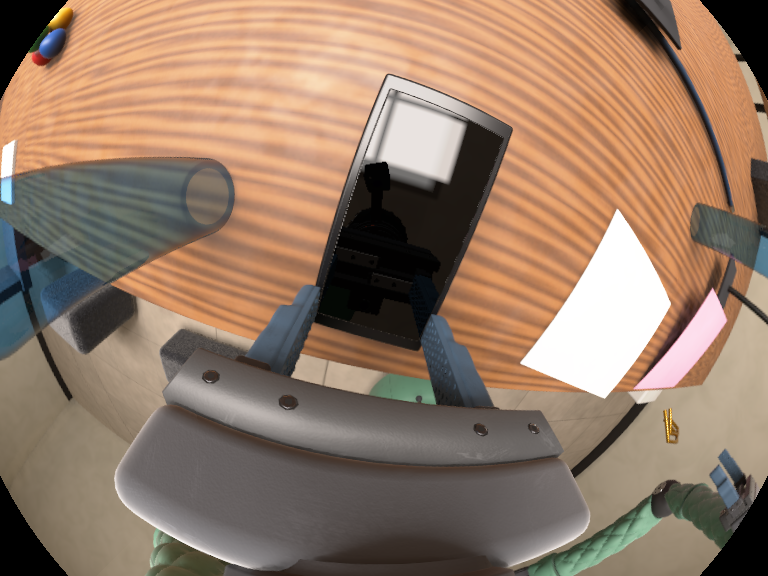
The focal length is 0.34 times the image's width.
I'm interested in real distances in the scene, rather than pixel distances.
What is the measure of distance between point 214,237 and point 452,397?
21.6cm

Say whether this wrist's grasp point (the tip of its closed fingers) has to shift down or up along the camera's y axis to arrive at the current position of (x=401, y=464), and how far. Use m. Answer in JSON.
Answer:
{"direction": "down", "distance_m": 0.023}

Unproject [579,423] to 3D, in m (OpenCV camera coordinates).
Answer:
(1.723, 1.194, 1.584)

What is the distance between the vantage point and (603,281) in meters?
0.21

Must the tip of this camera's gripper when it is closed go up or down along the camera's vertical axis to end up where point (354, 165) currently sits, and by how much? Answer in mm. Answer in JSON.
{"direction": "up", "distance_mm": 78}

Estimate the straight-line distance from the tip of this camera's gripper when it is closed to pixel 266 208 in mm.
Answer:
119

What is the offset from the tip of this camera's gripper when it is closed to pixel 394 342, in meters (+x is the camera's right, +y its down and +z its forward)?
(0.013, 0.018, 0.008)

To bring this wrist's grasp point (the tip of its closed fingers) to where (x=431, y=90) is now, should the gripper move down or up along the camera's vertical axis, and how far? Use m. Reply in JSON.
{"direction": "up", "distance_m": 0.117}

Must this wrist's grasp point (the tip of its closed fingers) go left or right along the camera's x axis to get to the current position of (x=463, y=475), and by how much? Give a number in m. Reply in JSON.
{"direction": "right", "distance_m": 0.024}

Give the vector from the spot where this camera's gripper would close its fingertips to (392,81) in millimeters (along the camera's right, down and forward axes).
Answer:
(11, -121, -51)

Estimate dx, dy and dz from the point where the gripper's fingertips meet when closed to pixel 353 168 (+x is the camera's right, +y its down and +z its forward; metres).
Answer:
(-0.009, -0.076, -0.032)

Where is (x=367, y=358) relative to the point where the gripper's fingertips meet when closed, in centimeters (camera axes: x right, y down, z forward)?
(-0.9, 5.1, 8.6)

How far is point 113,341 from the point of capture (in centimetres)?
114.2

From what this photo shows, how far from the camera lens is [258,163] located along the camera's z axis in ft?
0.54

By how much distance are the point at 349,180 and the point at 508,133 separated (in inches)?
3.58

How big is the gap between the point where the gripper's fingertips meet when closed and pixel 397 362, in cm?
10.6

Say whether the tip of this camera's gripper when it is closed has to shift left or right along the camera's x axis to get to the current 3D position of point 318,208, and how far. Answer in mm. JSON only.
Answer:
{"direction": "left", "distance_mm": 43}

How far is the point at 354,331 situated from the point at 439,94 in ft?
0.47

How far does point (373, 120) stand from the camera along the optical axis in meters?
0.11

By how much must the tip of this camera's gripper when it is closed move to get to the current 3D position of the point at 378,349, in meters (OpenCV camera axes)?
(0.001, 0.041, 0.082)
